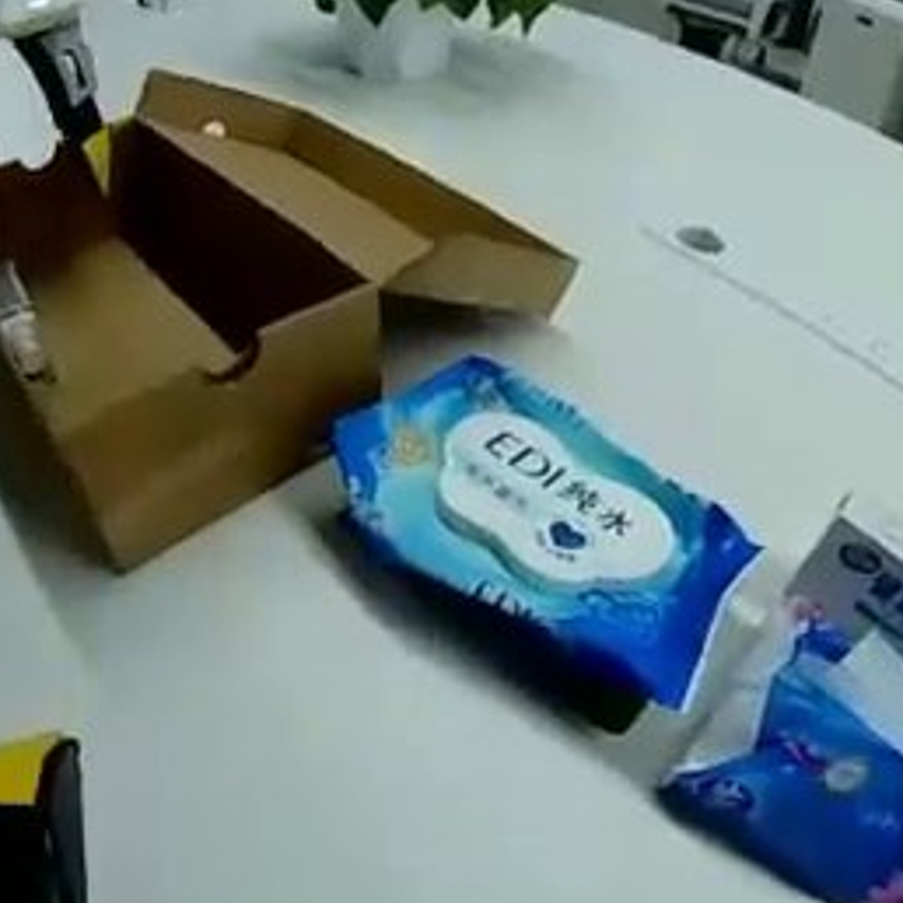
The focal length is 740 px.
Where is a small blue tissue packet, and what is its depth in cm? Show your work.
Pixel: (484, 488)
Edge pixels: (357, 414), (714, 607)
Size in the image = √((714 − 357)² + (607 − 414)²) = 406 px
Real size ≈ 17.0 cm
Depth = focal length × real size / size in the image = 740 × 17.0 / 406 = 31.0 cm
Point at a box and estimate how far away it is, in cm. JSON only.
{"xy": [204, 260], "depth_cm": 42.9}
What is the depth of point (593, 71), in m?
0.886
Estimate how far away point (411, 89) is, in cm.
76.1
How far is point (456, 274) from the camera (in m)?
0.347
